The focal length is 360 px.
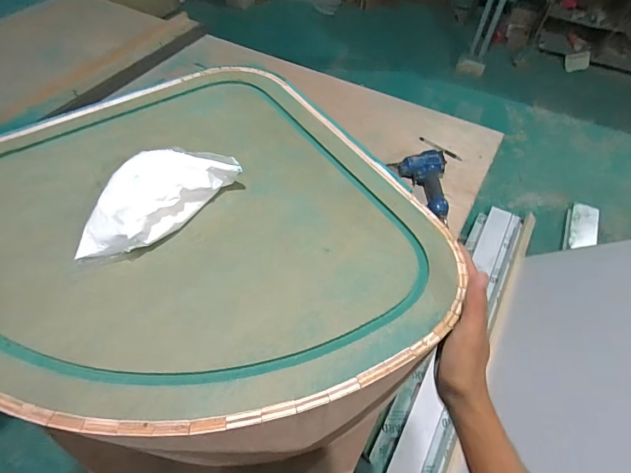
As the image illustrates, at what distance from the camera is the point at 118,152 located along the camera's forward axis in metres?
0.491

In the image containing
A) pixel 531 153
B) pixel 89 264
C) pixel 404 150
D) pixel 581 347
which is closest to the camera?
pixel 89 264

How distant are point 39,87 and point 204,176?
1.208 metres

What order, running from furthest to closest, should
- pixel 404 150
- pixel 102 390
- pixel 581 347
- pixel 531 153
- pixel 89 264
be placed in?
pixel 531 153, pixel 581 347, pixel 404 150, pixel 89 264, pixel 102 390

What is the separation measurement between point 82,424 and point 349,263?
28.2cm

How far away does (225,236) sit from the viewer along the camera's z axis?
413 mm

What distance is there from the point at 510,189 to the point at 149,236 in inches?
85.47

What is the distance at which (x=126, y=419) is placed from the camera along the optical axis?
11.97 inches

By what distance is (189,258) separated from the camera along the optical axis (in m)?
0.398

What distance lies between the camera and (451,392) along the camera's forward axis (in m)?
0.352

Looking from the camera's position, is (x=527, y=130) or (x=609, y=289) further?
(x=527, y=130)

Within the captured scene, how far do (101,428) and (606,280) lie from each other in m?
1.705

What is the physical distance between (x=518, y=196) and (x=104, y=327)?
222.5cm

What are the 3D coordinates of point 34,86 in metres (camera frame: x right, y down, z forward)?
(-0.941, -0.504, 1.214)

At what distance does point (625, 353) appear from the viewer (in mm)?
1121

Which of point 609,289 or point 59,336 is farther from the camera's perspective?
point 609,289

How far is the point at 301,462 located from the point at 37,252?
0.496m

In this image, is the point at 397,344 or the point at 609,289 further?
the point at 609,289

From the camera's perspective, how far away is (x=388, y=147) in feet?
3.661

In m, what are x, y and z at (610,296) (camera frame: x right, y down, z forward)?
(1.057, 0.217, 1.297)

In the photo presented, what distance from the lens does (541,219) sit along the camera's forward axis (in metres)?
1.982

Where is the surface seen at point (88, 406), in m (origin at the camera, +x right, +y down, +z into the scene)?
(-0.195, 0.146, 0.311)

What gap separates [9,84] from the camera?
1196 mm
